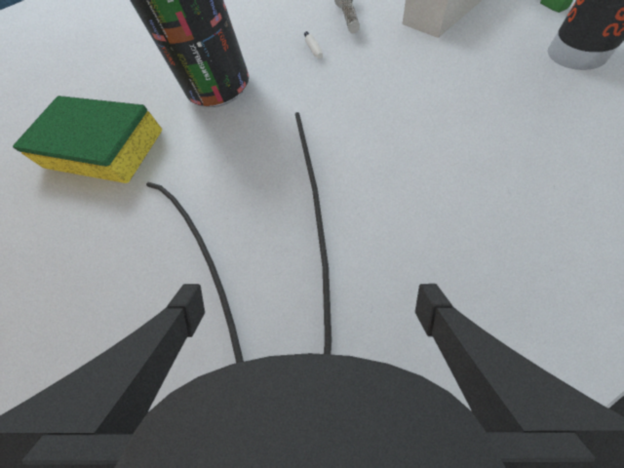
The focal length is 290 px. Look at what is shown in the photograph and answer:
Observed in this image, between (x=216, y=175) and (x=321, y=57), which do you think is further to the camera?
(x=321, y=57)

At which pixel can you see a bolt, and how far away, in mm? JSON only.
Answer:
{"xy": [349, 15], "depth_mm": 293}

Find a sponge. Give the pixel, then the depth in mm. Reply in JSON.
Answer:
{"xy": [91, 137], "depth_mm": 238}

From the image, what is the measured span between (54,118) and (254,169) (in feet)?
0.615

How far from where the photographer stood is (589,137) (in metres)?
0.214

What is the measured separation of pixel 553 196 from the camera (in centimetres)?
19.7

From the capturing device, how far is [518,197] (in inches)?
7.86

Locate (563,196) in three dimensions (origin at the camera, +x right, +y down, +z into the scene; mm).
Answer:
(169, -25, 196)

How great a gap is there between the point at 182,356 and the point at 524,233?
0.230 m

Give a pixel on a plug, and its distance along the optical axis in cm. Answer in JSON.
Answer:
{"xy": [313, 45], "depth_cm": 29.0}

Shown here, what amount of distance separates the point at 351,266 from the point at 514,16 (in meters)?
0.307

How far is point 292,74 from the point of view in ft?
0.946

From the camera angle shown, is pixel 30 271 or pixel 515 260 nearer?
pixel 515 260

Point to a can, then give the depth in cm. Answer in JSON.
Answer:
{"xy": [197, 48], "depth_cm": 22.9}

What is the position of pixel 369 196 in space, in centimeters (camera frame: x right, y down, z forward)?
(4.2, -2.8, 21.5)

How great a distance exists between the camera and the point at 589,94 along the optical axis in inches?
9.12

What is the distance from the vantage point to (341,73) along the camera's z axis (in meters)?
0.280

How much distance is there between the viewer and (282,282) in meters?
0.194

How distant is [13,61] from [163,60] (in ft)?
0.708

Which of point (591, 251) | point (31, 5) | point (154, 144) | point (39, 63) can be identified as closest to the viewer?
point (591, 251)

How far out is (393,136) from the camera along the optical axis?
0.778 feet
